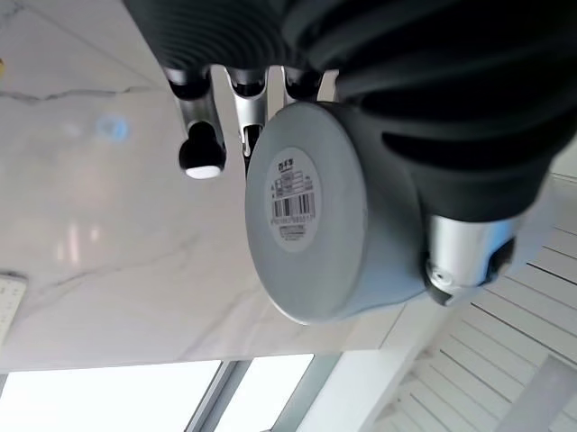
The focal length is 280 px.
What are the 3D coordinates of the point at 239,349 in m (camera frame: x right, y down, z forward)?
(-0.223, 0.483, 1.156)

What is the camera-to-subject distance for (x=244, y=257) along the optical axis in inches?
38.47

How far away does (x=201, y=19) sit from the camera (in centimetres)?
7.1

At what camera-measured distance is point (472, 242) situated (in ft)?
0.23

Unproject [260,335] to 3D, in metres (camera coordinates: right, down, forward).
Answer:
(-0.142, 0.437, 1.192)

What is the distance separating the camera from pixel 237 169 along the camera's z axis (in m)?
0.83

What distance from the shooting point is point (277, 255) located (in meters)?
0.11

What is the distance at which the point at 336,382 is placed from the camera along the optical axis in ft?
5.02

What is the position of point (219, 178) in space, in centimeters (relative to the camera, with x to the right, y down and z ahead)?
(-21.3, -15.4, 80.9)

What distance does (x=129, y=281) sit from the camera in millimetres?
779

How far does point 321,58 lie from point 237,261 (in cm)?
93.3

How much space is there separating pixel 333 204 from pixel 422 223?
26 mm

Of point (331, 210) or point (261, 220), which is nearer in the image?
point (331, 210)

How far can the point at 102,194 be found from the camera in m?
0.66

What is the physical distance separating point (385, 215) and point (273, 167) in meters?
0.05

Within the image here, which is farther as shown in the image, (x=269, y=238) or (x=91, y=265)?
(x=91, y=265)

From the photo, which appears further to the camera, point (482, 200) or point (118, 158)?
point (118, 158)

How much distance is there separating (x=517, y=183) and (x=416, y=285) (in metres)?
0.04

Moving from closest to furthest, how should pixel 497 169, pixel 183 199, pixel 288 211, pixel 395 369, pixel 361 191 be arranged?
1. pixel 497 169
2. pixel 361 191
3. pixel 288 211
4. pixel 183 199
5. pixel 395 369

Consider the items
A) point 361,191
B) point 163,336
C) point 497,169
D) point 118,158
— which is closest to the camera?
point 497,169

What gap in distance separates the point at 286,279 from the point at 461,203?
0.207 feet

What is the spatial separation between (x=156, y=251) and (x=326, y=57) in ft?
2.72

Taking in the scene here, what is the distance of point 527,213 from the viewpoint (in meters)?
0.10
